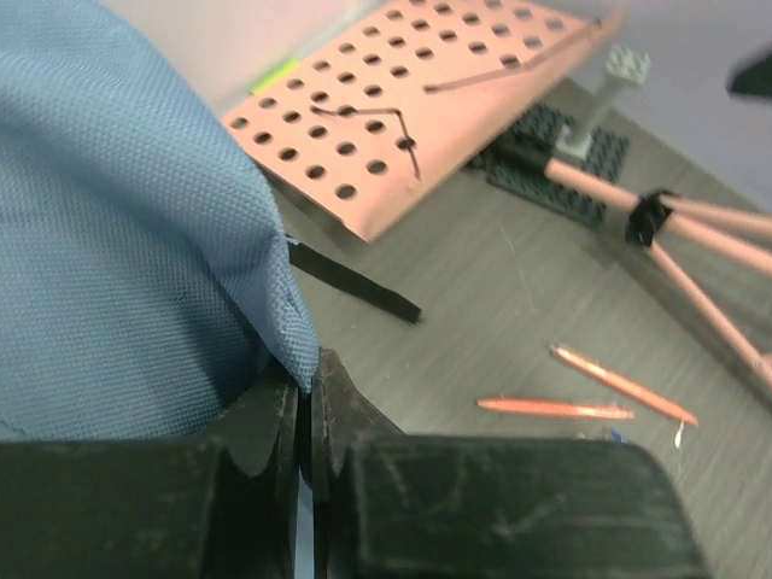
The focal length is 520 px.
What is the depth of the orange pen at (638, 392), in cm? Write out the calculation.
Real size ≈ 14.6 cm
Opposite edges: (550, 347), (697, 422)
Size in pixels = √((697 − 550)² + (422 − 347)²) = 165 px
Depth = focal length × real size ÷ size in pixels = 520 × 14.6 ÷ 165 = 46.0 cm
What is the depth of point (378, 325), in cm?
51.2
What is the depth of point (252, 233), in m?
0.126
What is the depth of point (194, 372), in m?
0.141
